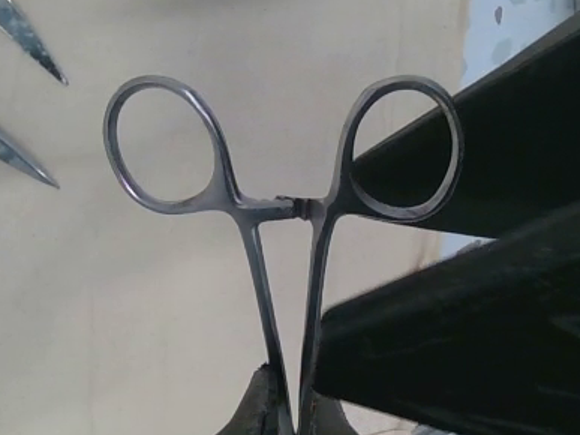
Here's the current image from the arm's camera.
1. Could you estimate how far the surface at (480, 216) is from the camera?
13.3 centimetres
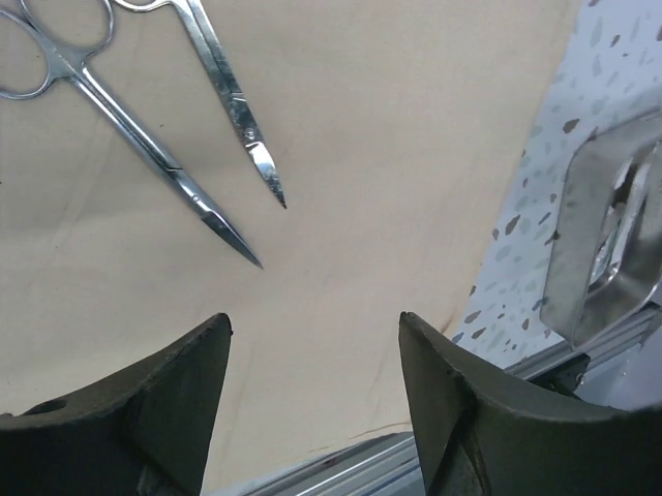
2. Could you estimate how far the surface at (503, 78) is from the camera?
26.4 centimetres
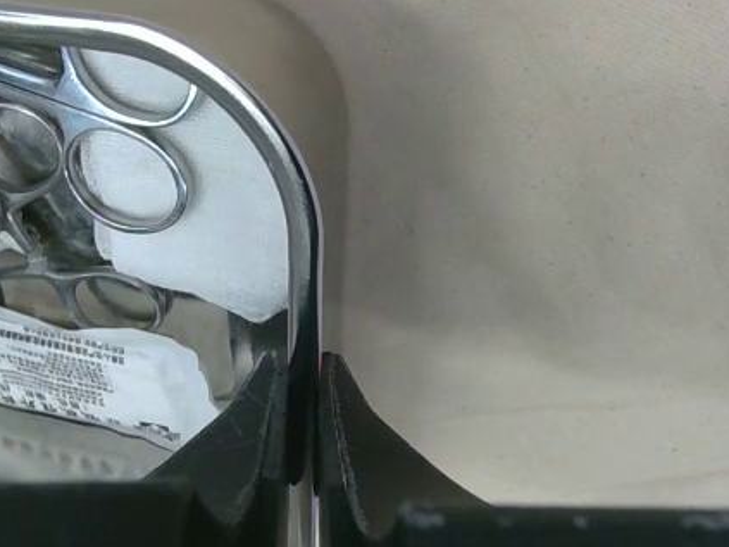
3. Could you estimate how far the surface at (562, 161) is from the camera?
13.0 centimetres
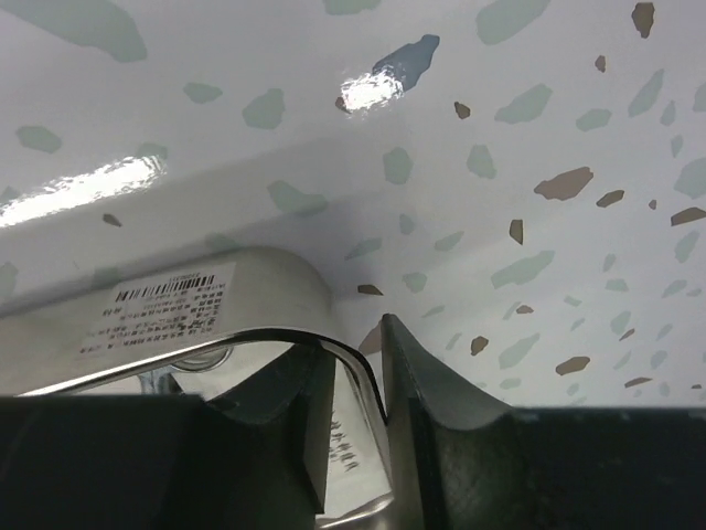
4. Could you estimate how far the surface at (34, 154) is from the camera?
10.7 centimetres
